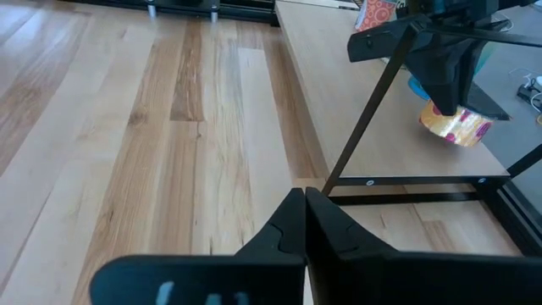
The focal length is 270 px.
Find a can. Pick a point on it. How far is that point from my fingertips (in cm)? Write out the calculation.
Where the fingertips would meet: pixel (300, 200), depth: about 10.9 cm
Can: pixel (455, 125), depth: about 27.8 cm
Ahead = object depth - fingertip depth = 27.8 - 10.9 = 16.9 cm
Right of the fingertips: about 17.6 cm
Down from the fingertips: about -4.7 cm
Distance = sqrt(ahead^2 + right^2 + down^2) = sqrt(16.9^2 + 17.6^2 + (-4.7)^2) = 24.8 cm
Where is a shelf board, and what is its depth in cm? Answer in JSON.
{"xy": [382, 127], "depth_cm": 30.3}
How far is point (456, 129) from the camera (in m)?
0.280
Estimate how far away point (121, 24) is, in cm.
44.1
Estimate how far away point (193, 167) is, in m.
0.281
